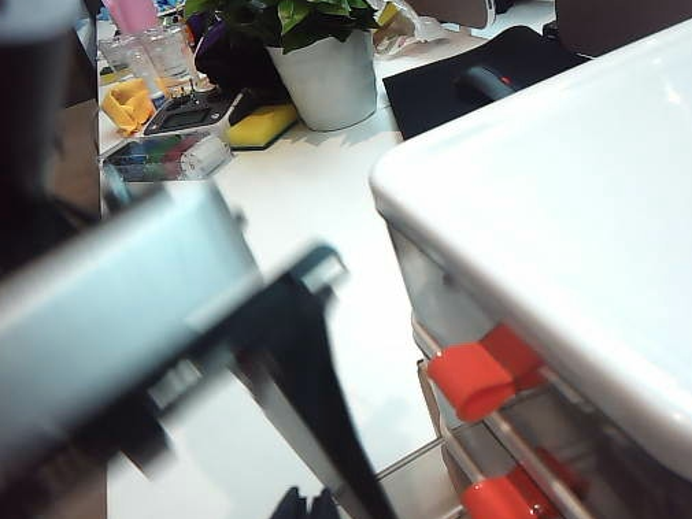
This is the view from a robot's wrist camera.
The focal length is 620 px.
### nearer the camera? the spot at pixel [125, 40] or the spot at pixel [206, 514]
The spot at pixel [206, 514].

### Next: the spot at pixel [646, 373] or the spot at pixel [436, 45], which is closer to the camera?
The spot at pixel [646, 373].

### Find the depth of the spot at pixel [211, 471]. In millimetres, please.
437 millimetres.

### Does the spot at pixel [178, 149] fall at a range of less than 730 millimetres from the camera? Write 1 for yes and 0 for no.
0

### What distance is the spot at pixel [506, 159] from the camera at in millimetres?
160 millimetres.

